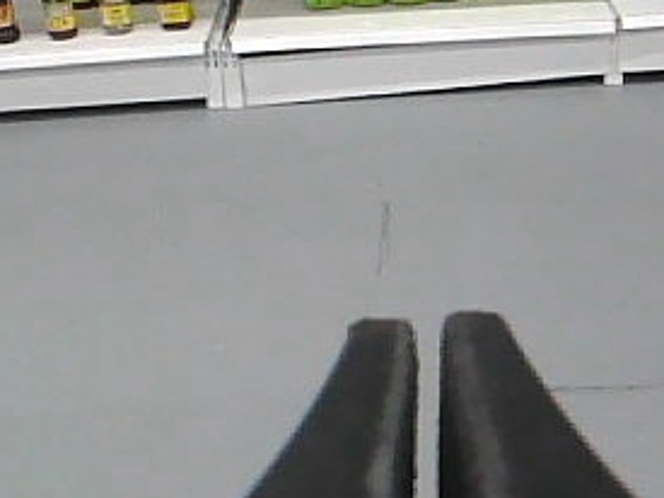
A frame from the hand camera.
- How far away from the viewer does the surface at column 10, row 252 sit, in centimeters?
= 223.2
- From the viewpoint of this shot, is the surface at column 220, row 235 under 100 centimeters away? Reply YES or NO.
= NO
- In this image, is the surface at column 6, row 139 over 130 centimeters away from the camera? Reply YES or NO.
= YES
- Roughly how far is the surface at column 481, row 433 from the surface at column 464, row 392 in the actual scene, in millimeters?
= 7
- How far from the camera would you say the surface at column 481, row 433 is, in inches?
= 3.7
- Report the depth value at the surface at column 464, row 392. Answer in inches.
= 4.0
